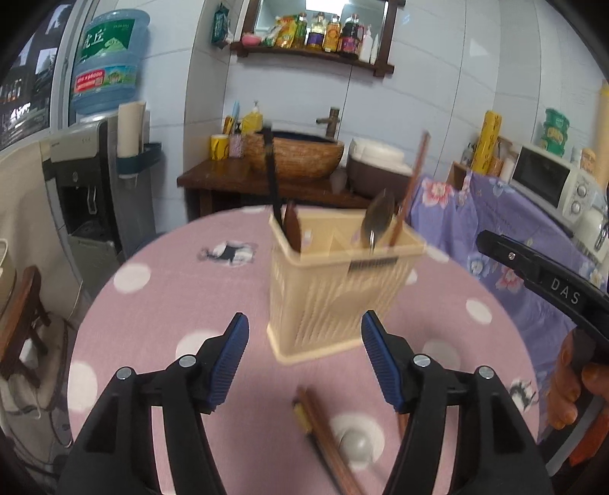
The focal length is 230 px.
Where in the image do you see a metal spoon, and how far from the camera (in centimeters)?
[377,221], 24.3 centimeters

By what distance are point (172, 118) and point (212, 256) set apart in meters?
0.63

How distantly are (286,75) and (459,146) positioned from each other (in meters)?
1.02

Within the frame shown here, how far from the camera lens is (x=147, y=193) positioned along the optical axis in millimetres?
760

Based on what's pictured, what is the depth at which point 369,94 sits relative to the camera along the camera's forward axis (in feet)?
3.00

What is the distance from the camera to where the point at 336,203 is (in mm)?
759

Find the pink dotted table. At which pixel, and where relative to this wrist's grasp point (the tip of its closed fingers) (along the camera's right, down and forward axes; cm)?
[151,305], offset (-21.9, 3.6, 14.5)

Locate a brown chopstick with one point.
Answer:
[413, 183]

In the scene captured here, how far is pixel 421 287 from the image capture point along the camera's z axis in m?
0.41

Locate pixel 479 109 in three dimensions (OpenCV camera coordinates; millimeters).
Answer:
(1016, -850, 866)

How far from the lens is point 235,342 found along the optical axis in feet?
0.31

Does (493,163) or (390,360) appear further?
(493,163)

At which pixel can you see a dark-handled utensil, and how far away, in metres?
[271,179], 0.187 metres

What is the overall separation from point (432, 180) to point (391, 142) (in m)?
0.42

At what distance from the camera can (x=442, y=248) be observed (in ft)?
2.50

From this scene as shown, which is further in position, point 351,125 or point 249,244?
point 351,125

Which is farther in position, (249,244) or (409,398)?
(249,244)

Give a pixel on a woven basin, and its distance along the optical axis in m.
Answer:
(296, 156), 0.709 m

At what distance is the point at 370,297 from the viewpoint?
0.727 ft

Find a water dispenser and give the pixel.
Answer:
(86, 190)

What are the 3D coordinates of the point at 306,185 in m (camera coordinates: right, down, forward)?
(0.006, -0.236, 0.767)

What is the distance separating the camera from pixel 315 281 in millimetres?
178

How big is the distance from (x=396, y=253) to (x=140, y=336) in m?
0.31
